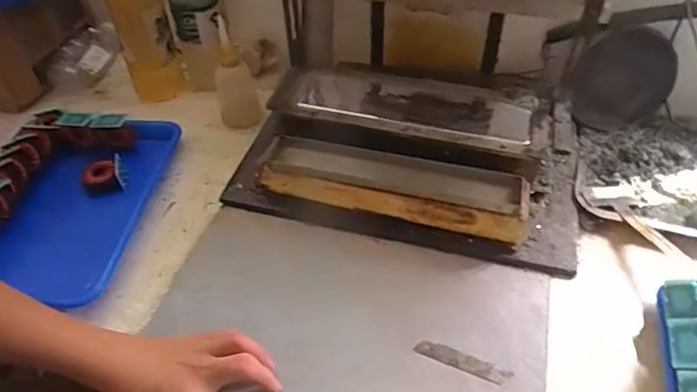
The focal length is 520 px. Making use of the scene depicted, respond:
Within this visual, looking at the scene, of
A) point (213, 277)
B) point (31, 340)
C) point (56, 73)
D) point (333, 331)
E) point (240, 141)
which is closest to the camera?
point (31, 340)

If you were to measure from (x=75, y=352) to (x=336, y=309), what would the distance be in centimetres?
26.2

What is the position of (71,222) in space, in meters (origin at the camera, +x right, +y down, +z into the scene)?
(-0.371, 0.035, 0.690)

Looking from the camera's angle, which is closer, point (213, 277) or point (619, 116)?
point (213, 277)

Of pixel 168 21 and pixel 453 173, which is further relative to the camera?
pixel 168 21

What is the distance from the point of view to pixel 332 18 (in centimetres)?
73.7

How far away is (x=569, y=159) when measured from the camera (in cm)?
72.3

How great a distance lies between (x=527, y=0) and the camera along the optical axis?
0.662 meters

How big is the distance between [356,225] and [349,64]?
30.5 cm

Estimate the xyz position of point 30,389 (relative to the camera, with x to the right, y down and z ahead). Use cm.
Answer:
(-67.8, 41.3, 109.8)

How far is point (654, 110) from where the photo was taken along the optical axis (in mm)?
772

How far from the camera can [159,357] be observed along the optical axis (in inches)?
19.15

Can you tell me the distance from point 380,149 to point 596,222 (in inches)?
11.35

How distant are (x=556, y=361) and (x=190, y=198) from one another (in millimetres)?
507

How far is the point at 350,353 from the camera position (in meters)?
0.542

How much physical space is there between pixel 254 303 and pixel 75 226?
27.9 centimetres

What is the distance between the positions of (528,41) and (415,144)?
250 millimetres

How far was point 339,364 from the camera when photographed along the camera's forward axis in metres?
0.534

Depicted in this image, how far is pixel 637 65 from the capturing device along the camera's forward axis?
0.730m

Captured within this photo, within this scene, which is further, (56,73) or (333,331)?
(56,73)

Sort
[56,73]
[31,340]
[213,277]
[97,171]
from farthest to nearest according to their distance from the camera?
[56,73] > [97,171] > [213,277] > [31,340]

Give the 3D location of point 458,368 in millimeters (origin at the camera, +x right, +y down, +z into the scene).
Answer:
(111, 175, 522)

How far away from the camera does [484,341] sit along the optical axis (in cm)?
53.7
